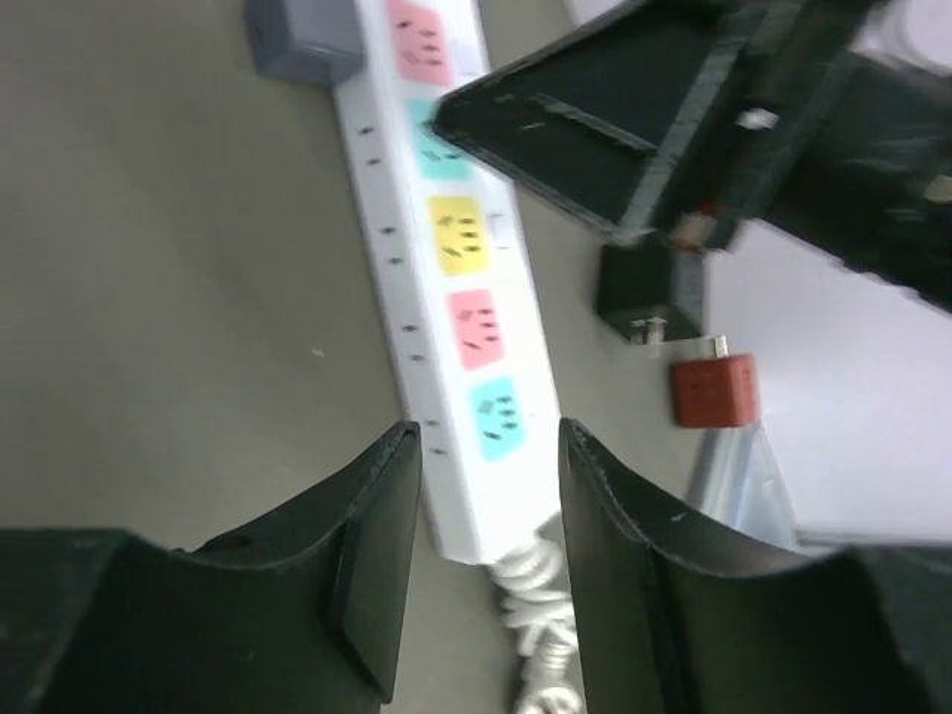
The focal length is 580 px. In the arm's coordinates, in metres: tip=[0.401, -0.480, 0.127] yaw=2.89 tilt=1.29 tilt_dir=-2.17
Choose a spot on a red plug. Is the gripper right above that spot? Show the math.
Red plug: pixel (716, 394)
Going straight down, the gripper lands at: (281, 455)
Error right in the image ≈ 0.352 m
Error up in the image ≈ 0.071 m
Image right, in the arm's axes = (cos(yaw), sin(yaw)) = (cos(2.89), sin(2.89)) = (-0.969, 0.249)
Image up, in the arm's axes = (-sin(yaw), cos(yaw)) = (-0.249, -0.969)
Move = error right · image right + error up · image up = 0.352 · (-0.969, 0.249) + 0.071 · (-0.249, -0.969) = (-0.359, 0.019) m
New position = tip + move = (0.401, -0.480) + (-0.359, 0.019) = (0.042, -0.461) m
Distance to move = √((-0.359)² + 0.019²) = 0.360 m
Lined up (within 0.02 m)? 0.360 ≥ 0.02, so no
